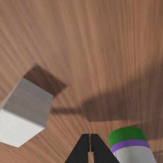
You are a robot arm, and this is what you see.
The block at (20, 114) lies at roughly 8 cm from the camera.
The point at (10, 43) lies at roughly 8 cm from the camera.
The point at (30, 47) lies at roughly 8 cm from the camera.
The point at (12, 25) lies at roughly 7 cm from the camera.
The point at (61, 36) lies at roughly 8 cm from the camera.
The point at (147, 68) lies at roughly 9 cm from the camera.
